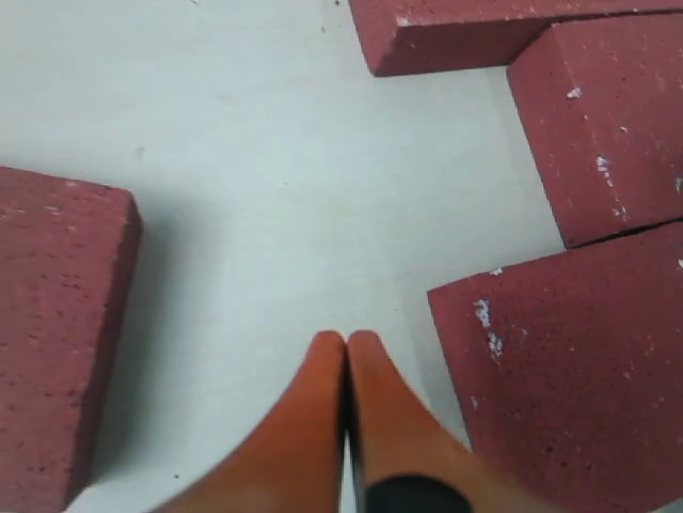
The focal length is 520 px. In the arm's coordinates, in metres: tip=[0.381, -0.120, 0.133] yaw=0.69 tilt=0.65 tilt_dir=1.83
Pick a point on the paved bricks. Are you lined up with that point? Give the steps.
Paved bricks: pixel (576, 374)
Going straight down, the gripper lands at: (252, 361)
Offset right in the image ≈ 0.140 m
Offset up in the image ≈ -0.005 m
Image right, in the arm's axes = (cos(yaw), sin(yaw)) = (cos(0.69), sin(0.69)) = (0.771, 0.637)
Image up, in the arm's axes = (-sin(yaw), cos(yaw)) = (-0.637, 0.771)
Move = offset right * image right + offset up * image up = 0.140 * (0.771, 0.637) + (-0.005) * (-0.637, 0.771) = (0.111, 0.085) m
Goal = tip + move = (0.381, -0.120) + (0.111, 0.085) = (0.492, -0.035) m
Length of the move = sqrt(0.111^2 + 0.085^2) = 0.140 m
Lined up (within 0.02 m)? 0.140 >= 0.02, so no
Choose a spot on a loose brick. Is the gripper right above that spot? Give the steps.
Loose brick: pixel (53, 322)
Going straight down, the gripper lands at: (252, 361)
Offset right in the image ≈ -0.080 m
Offset up in the image ≈ 0.015 m
Image right, in the arm's axes = (cos(yaw), sin(yaw)) = (cos(0.69), sin(0.69)) = (0.771, 0.637)
Image up, in the arm's axes = (-sin(yaw), cos(yaw)) = (-0.637, 0.771)
Move = offset right * image right + offset up * image up = -0.080 * (0.771, 0.637) + 0.015 * (-0.637, 0.771) = (-0.071, -0.039) m
Goal = tip + move = (0.381, -0.120) + (-0.071, -0.039) = (0.310, -0.159) m
Length of the move = sqrt((-0.071)^2 + (-0.039)^2) = 0.081 m
Lined up (within 0.02 m)? 0.081 >= 0.02, so no
